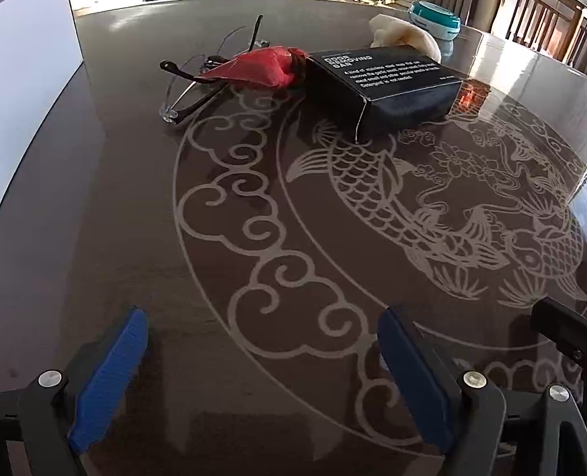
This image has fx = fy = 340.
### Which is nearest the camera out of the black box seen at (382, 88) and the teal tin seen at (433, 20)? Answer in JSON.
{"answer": "black box"}

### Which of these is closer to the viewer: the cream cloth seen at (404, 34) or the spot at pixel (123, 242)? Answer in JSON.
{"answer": "spot at pixel (123, 242)"}

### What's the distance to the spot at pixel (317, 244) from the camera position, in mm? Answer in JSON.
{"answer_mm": 150}

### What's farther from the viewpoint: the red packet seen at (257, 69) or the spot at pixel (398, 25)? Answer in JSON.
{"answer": "spot at pixel (398, 25)"}

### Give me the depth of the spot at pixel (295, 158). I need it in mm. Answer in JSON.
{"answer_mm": 180}

